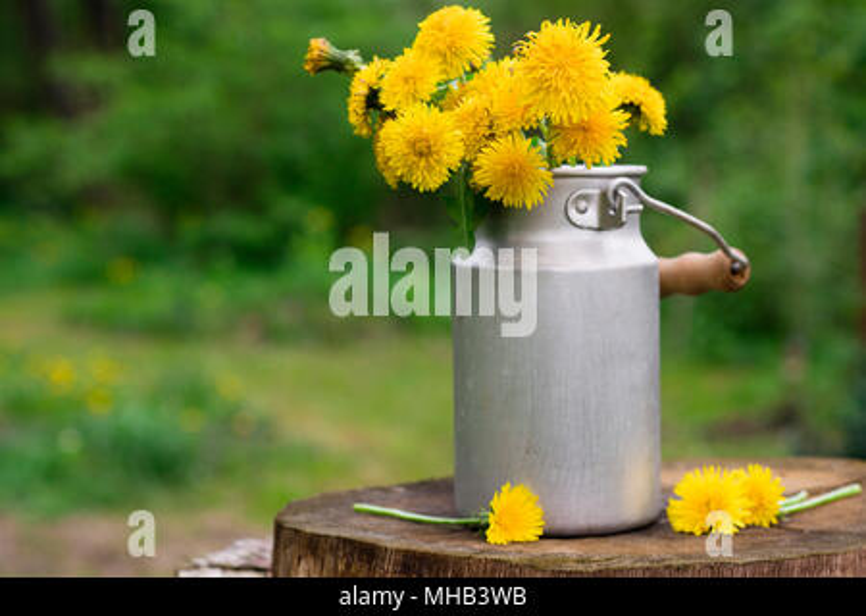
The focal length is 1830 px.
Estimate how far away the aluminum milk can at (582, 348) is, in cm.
90.7
